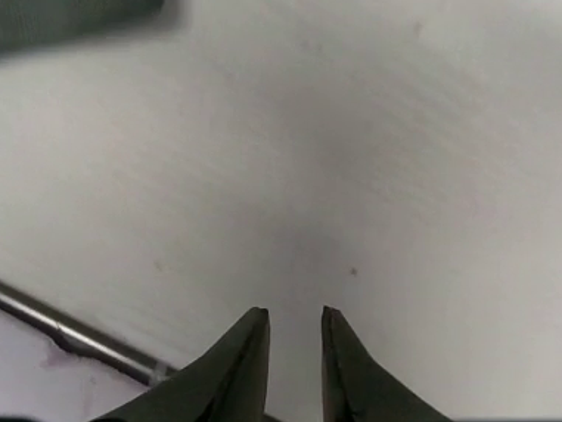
Input: Where along the depth axis is the point at (59, 47), counting from the camera?
Output: 157 millimeters
Input: Give me the depth of the point at (112, 244).
Output: 180 millimeters
Input: The point at (555, 369) or the point at (404, 19): which one is farther away from the camera?
Output: the point at (555, 369)
